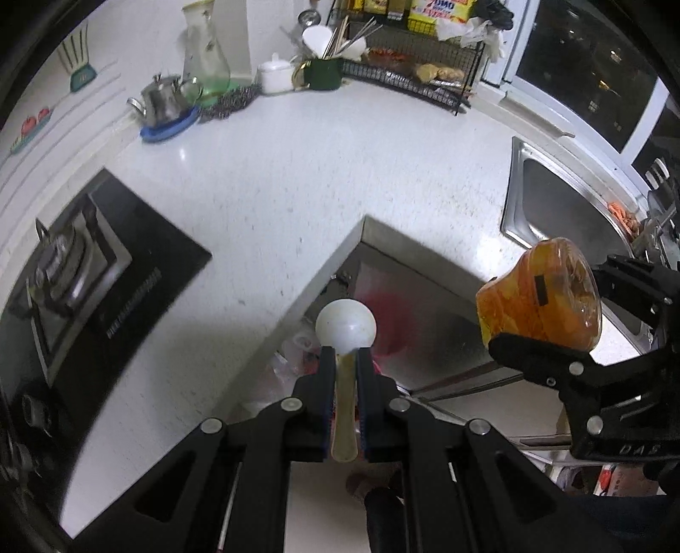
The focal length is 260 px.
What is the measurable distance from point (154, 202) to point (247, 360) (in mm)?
252

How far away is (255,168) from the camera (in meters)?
0.296

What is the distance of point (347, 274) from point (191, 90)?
0.479 meters

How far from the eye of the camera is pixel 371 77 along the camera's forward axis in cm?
46.6

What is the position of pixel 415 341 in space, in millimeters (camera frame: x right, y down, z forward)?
(145, 111, 504)

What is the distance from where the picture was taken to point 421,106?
442mm

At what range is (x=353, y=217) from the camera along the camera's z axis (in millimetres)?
265

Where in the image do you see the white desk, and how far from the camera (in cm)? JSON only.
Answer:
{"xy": [264, 179], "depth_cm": 28.7}

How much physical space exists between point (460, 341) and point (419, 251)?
0.222 metres

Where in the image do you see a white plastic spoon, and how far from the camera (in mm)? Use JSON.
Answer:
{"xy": [345, 324], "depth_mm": 125}

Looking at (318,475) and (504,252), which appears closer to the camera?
(504,252)

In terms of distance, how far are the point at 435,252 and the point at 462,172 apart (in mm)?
170

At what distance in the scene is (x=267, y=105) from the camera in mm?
398

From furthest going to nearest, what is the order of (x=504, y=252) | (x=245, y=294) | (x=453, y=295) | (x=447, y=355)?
1. (x=447, y=355)
2. (x=453, y=295)
3. (x=504, y=252)
4. (x=245, y=294)

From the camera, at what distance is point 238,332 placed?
20.0 cm

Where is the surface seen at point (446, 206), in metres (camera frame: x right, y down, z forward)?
(0.123, -0.097, 0.286)

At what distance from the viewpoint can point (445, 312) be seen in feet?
1.141

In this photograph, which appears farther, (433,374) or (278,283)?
(433,374)

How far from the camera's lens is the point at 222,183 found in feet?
0.923
